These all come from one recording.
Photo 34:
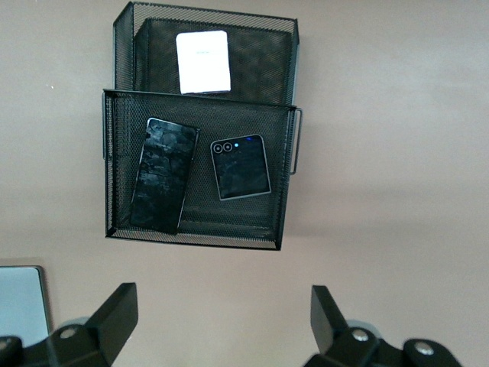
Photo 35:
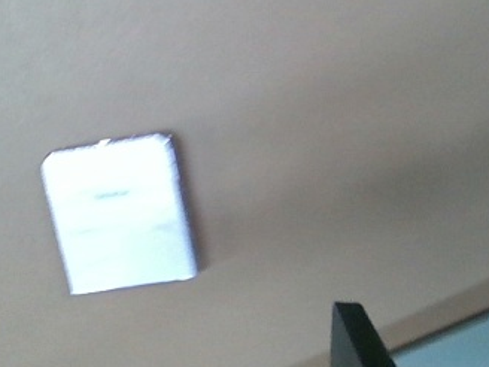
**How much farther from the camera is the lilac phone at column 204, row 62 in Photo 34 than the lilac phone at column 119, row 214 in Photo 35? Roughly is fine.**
17 cm

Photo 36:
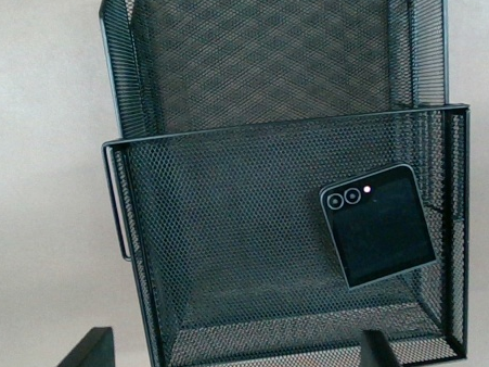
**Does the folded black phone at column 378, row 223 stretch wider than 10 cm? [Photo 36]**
No

